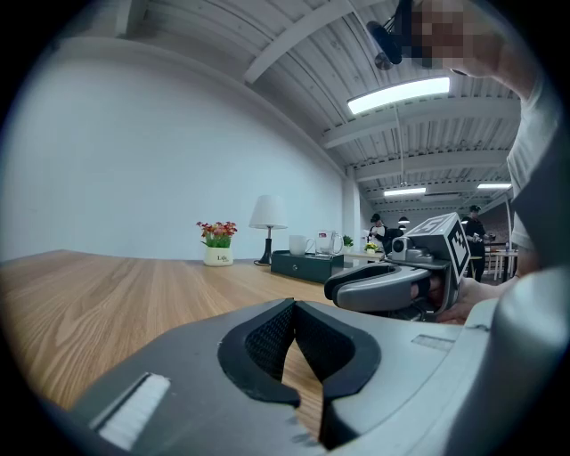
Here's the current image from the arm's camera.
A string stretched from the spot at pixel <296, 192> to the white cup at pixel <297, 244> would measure 1.23 m.
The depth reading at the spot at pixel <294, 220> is 1.64 m.
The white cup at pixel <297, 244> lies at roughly 0.55 m from the camera.
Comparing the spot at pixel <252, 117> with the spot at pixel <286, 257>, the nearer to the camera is the spot at pixel <286, 257>.
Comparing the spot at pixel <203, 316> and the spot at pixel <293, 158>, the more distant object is the spot at pixel <293, 158>.
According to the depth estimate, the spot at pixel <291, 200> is 1.60 m from the camera.
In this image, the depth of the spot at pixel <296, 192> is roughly 1.66 m.
